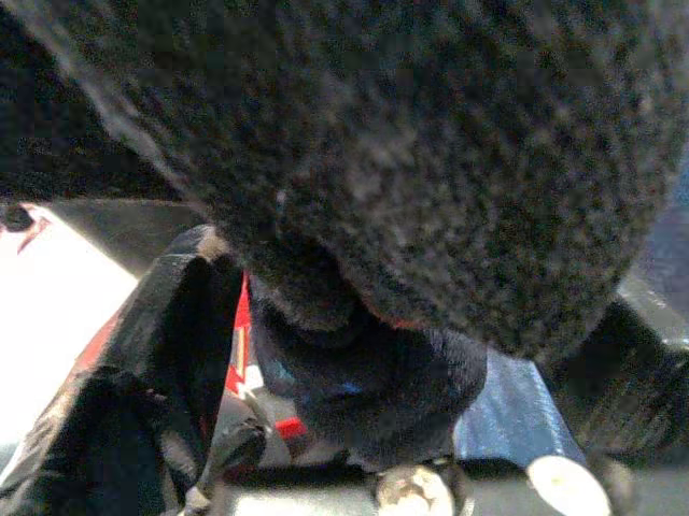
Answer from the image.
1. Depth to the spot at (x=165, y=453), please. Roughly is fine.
~6 cm
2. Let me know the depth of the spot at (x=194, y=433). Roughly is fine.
~7 cm
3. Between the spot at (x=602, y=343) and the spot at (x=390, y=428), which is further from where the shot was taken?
the spot at (x=390, y=428)
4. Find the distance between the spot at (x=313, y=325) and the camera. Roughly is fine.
~7 cm
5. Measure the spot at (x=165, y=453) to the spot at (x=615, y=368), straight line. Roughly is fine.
~7 cm
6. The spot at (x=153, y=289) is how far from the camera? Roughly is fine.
~7 cm
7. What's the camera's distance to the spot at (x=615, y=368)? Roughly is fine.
~6 cm
